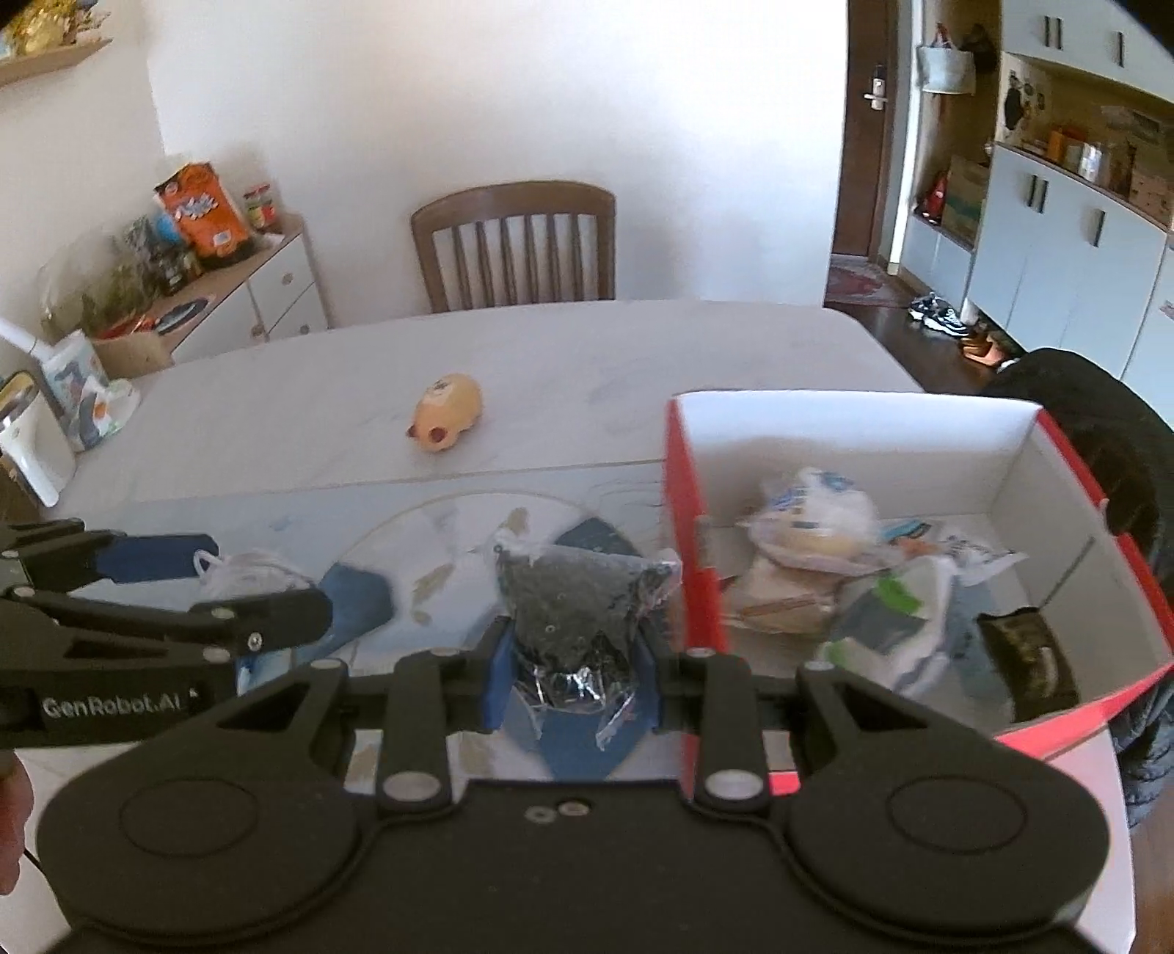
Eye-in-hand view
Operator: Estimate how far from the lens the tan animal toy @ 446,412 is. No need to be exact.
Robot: 42 centimeters
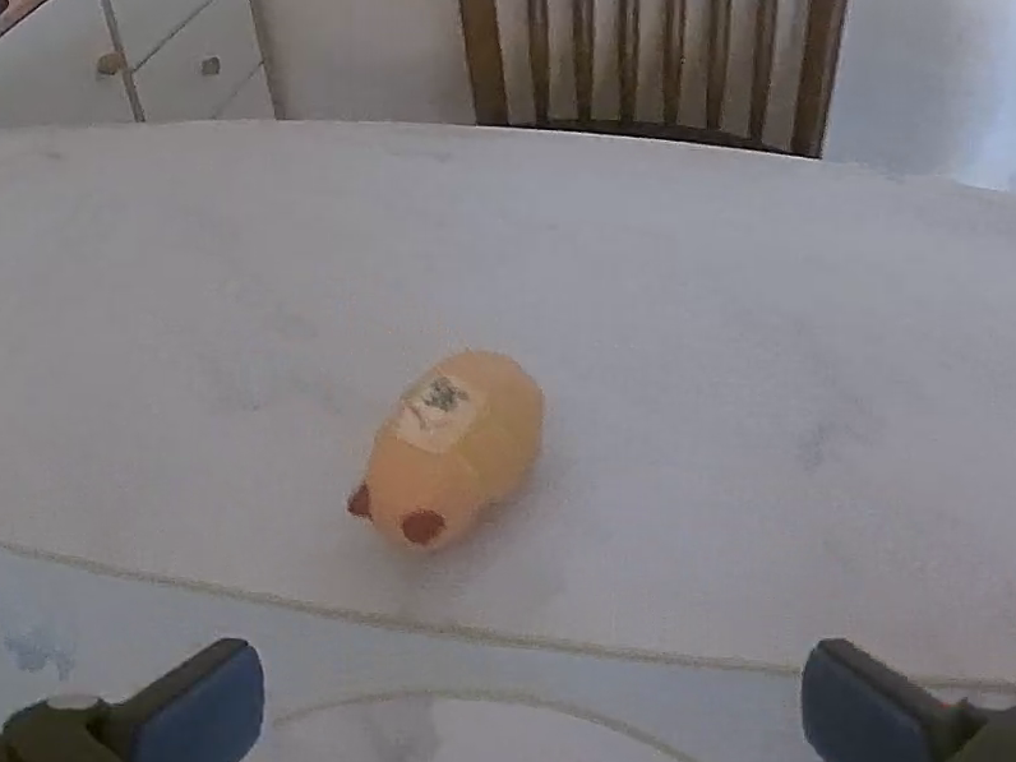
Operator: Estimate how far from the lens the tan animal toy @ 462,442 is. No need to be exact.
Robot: 30 centimeters
